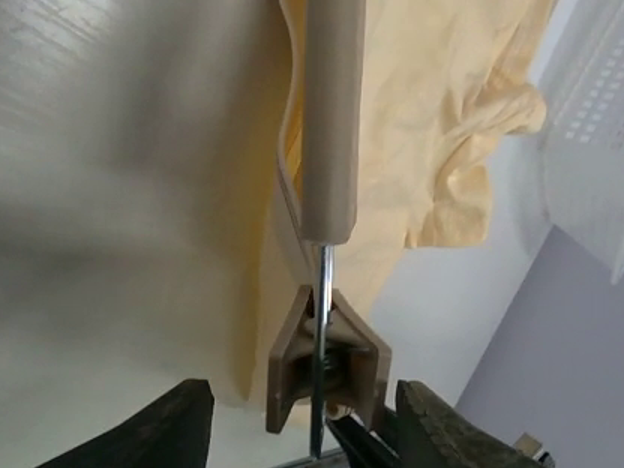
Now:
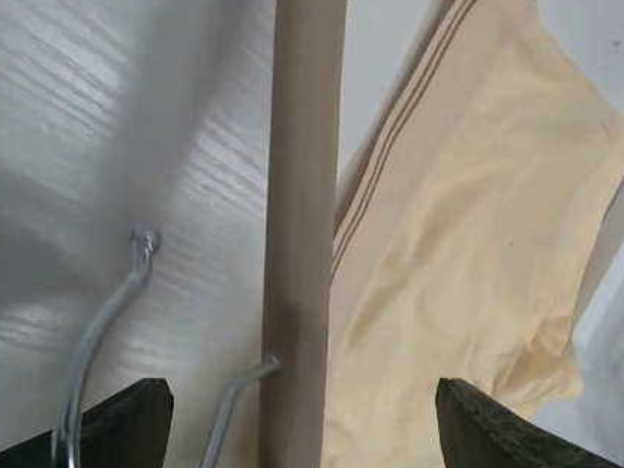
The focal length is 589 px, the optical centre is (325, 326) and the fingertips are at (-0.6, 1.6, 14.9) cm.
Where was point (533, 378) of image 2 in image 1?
[501, 99]
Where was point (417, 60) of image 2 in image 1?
out of view
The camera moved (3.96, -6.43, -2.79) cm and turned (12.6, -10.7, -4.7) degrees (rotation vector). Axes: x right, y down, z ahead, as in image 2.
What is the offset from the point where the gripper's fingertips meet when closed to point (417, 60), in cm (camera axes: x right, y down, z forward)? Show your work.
Match in image 1: out of view, so can't triangulate
Estimated depth ≈ 21.1 cm
Right of the camera = (x - centre x) × depth / focal length = (417 - 325) × 21.1 / 589 = 3.3 cm
Down from the camera = (y - centre y) × depth / focal length = (60 - 326) × 21.1 / 589 = -9.5 cm
Offset = (right, down, depth) - fingertips = (3.3, -9.5, 21.1) - (-0.6, 1.6, 14.9) = (3.9, -11.1, 6.2) cm
Between the fingers? no
